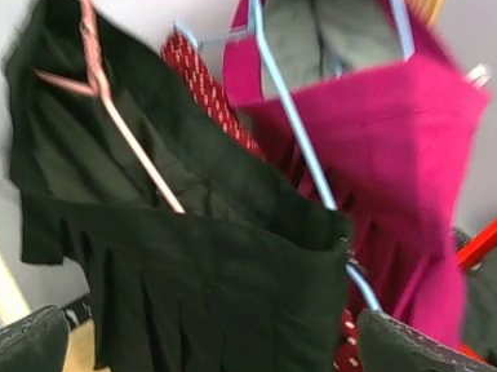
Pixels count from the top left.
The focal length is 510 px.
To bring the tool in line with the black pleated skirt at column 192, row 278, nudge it left.
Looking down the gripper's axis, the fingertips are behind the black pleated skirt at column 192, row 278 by 3in.
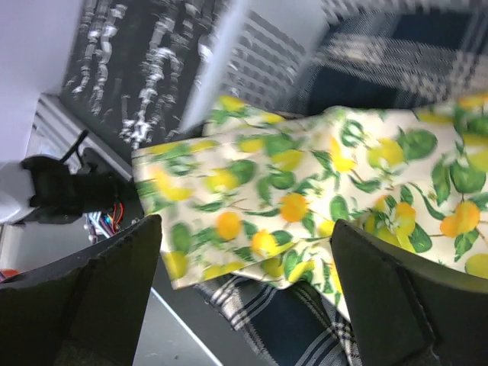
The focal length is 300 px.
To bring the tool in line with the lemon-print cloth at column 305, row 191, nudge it right.
